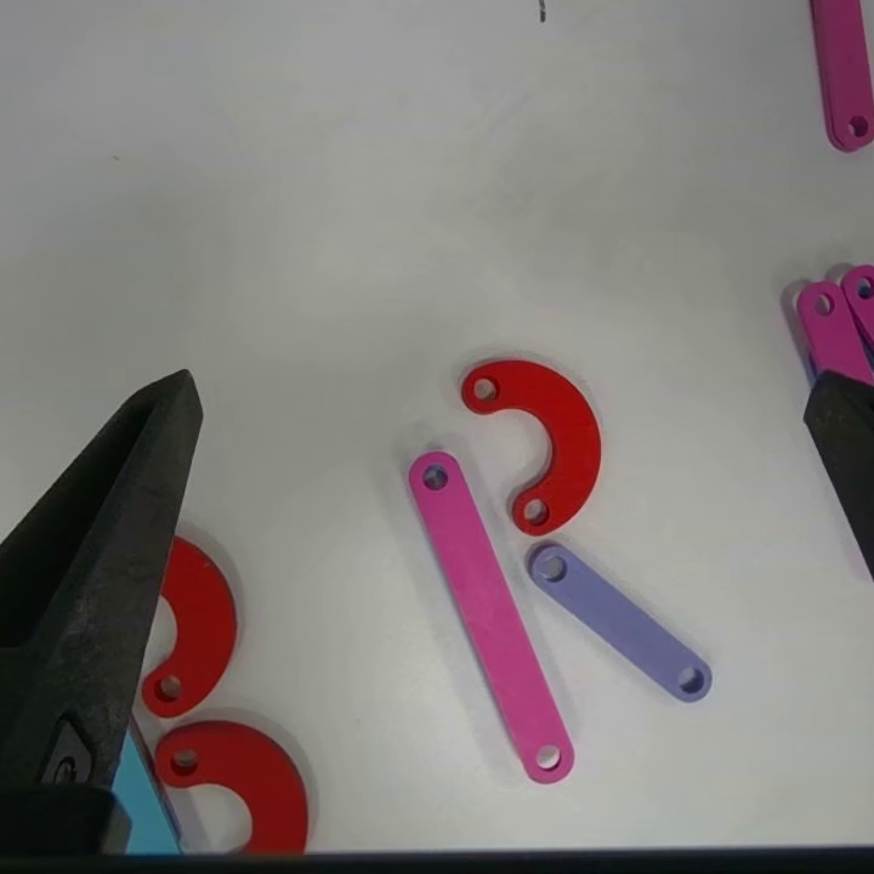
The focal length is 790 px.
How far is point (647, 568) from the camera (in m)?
0.312
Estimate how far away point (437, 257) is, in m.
0.307
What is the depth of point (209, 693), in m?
0.289
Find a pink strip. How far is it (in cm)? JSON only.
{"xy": [448, 511], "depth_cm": 29.1}
